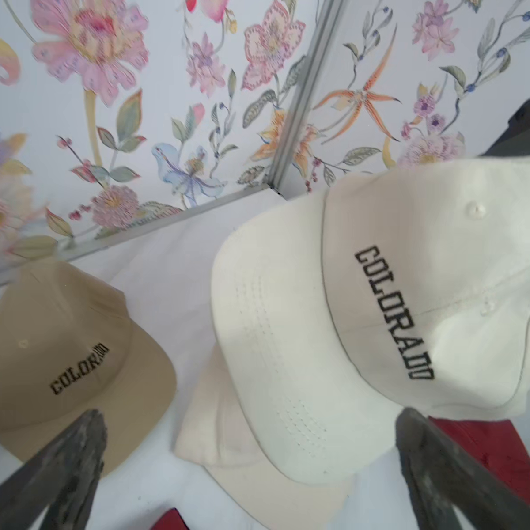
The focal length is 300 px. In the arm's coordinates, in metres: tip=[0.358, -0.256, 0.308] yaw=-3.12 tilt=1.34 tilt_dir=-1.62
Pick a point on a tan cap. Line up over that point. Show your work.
Tan cap: pixel (60, 357)
Where the gripper would land: below the picture
Error right in the picture ≈ -0.144 m
Error up in the picture ≈ 0.130 m
Picture right, in the arm's axes = (cos(yaw), sin(yaw)) = (cos(-3.12), sin(-3.12)) = (-1.000, -0.022)
Picture up, in the arm's axes = (-sin(yaw), cos(yaw)) = (0.022, -1.000)
Move = error right × picture right + error up × picture up = -0.144 × (-1.000, -0.022) + 0.130 × (0.022, -1.000) = (0.147, -0.127) m
Target = tip + move = (0.358, -0.256) + (0.147, -0.127) = (0.505, -0.383) m
Length of the move = √(0.147² + (-0.127)²) = 0.194 m
Lined up to begin with (within 0.02 m)? 0.194 ≥ 0.02, so no
